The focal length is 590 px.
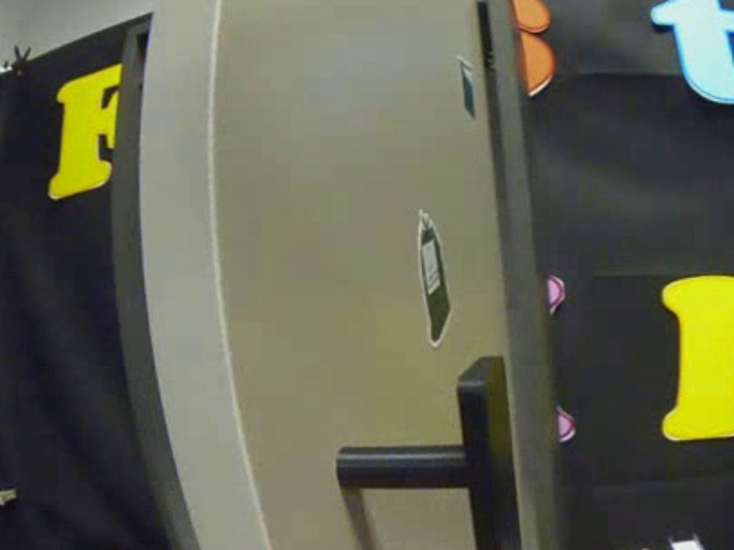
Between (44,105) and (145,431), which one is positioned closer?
(145,431)

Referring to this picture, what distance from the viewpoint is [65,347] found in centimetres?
108.2

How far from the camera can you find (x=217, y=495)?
96 millimetres

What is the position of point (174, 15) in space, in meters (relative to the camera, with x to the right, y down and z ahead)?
(-0.041, -0.059, 0.103)

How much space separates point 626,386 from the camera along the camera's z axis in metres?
0.876

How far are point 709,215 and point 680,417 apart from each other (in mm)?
398

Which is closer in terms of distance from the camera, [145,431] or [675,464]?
[145,431]

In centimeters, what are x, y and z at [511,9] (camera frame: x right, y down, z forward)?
(10.8, -26.6, 45.4)

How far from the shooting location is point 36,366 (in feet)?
3.624

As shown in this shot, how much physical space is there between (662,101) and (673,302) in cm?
39.9

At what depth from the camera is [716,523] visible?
822 mm

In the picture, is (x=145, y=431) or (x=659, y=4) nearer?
(x=145, y=431)

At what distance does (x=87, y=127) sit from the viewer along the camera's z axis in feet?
3.614

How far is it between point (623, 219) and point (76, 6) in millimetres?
1442

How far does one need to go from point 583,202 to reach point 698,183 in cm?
20.5

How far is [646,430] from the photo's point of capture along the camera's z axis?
2.834 feet

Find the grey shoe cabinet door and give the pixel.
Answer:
[312, 269]

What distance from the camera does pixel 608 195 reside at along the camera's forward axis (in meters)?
0.897
